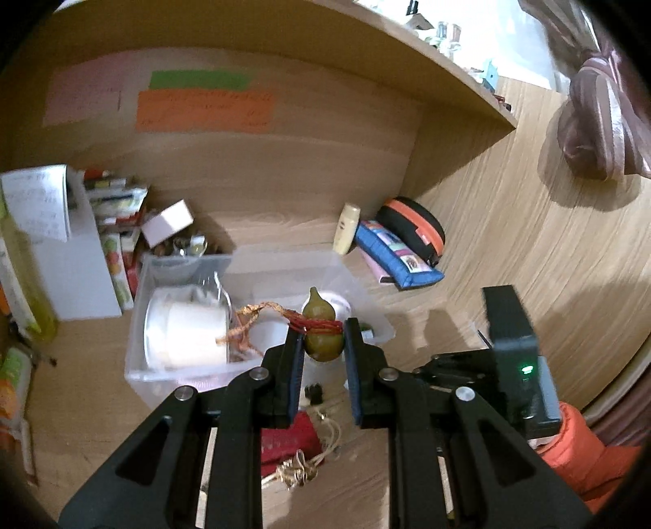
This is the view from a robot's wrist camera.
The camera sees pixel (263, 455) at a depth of 16.0 centimeters.
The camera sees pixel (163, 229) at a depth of 27.6 centimeters.
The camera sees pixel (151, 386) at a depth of 14.6 centimeters.
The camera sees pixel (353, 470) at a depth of 17.5 centimeters.
